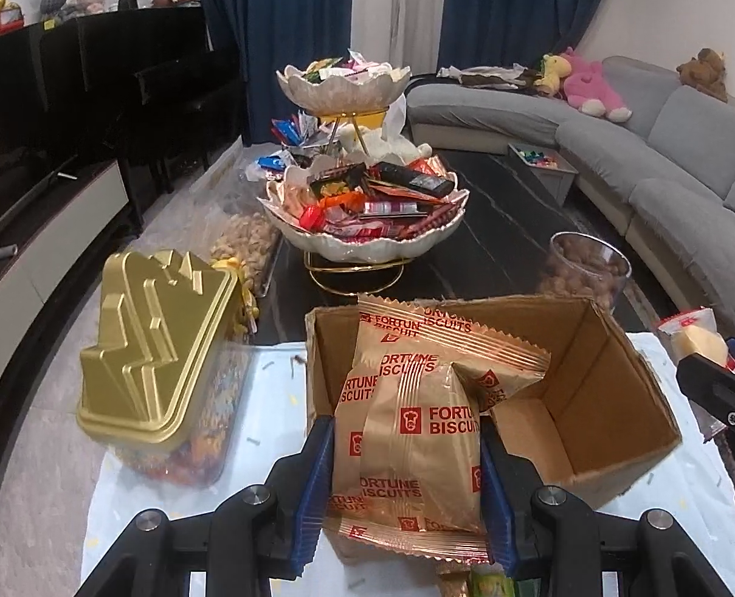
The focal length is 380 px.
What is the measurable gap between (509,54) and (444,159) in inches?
74.12

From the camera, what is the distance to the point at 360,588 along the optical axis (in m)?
0.233

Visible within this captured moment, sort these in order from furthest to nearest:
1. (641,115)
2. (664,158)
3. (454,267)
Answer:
(641,115) → (664,158) → (454,267)

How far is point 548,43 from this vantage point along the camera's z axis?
1.920m

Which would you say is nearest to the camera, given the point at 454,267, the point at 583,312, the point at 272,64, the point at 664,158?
the point at 583,312

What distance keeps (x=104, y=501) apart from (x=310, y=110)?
1.773ft

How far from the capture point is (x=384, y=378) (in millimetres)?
100

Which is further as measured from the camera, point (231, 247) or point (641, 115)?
point (641, 115)

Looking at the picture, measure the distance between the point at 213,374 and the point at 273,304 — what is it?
0.641 ft

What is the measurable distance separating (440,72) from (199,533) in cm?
228.0

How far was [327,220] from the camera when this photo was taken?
459mm

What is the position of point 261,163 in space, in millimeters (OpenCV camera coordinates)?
(-211, -266, 680)

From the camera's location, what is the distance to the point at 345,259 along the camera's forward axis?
1.434 feet

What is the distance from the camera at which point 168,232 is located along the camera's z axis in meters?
1.500

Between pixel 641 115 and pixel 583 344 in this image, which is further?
pixel 641 115

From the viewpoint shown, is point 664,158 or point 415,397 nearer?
point 415,397

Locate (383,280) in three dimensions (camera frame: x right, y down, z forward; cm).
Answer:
(2.3, -2.5, 52.7)

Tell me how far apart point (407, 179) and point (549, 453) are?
40.3cm

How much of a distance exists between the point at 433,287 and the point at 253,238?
11.58 inches

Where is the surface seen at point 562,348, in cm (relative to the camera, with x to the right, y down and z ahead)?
(17.6, 4.3, 30.5)

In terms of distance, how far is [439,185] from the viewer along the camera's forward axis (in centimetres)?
48.8

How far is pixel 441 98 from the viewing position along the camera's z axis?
1634 mm

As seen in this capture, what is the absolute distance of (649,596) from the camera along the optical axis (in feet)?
0.115
